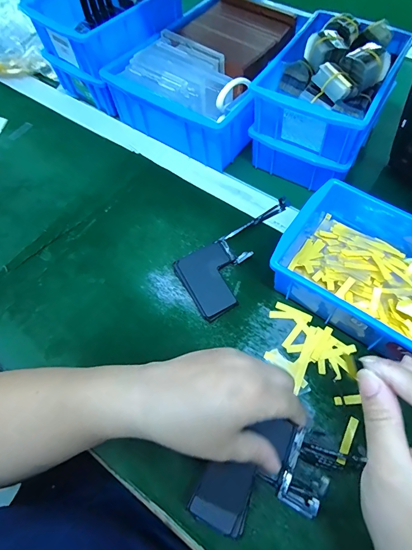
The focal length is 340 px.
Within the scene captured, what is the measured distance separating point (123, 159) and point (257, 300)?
10.97 inches

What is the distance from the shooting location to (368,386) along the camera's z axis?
198mm

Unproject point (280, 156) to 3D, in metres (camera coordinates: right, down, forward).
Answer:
(0.097, -0.152, 0.417)

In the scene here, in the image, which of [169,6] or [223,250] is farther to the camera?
[169,6]

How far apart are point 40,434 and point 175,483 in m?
0.12

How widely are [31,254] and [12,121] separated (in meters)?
0.27

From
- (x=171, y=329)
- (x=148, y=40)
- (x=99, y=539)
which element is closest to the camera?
(x=99, y=539)

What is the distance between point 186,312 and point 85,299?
0.11 m

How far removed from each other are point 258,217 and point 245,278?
0.259 feet

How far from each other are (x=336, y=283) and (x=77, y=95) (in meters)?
0.51

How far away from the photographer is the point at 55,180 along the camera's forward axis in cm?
47.9

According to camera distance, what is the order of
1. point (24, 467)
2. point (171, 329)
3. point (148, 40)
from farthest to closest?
point (148, 40), point (171, 329), point (24, 467)

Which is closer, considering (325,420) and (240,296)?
(325,420)

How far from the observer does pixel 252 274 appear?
38.7 cm

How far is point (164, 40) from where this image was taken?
18.72 inches

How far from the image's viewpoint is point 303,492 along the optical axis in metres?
0.28

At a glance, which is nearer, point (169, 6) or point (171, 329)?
point (171, 329)

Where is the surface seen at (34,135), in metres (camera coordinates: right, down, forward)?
(-0.259, -0.214, 0.521)

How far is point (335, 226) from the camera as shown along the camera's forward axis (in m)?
0.38

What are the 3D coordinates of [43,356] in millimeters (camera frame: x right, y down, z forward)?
(-163, 81, 359)

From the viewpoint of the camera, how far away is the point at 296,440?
0.867ft

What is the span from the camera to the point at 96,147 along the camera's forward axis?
49.4 centimetres

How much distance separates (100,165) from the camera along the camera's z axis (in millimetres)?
475
